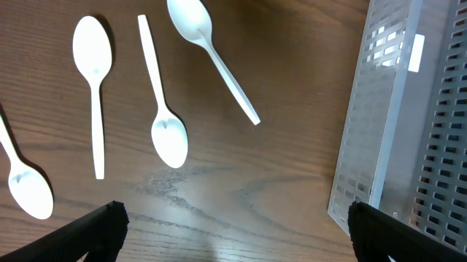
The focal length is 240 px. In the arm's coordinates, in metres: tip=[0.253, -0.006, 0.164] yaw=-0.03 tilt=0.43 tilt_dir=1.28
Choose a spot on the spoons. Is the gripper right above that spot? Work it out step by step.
Spoons: at (168, 138)
Where the gripper would land: (216, 155)
Offset right in the image ≈ -0.052 m
Offset up in the image ≈ 0.019 m
Image right, in the arm's axes = (cos(yaw), sin(yaw)) = (cos(-0.03), sin(-0.03)) = (1.000, -0.030)
Image up, in the arm's axes = (-sin(yaw), cos(yaw)) = (0.030, 1.000)
Move = offset right × image right + offset up × image up = -0.052 × (1.000, -0.030) + 0.019 × (0.030, 1.000) = (-0.051, 0.021) m
New position = tip + move = (0.253, -0.006) + (-0.051, 0.021) = (0.202, 0.015) m
Distance to move = √((-0.051)² + 0.021²) = 0.055 m
Lined up (within 0.02 m)? 0.055 ≥ 0.02, so no
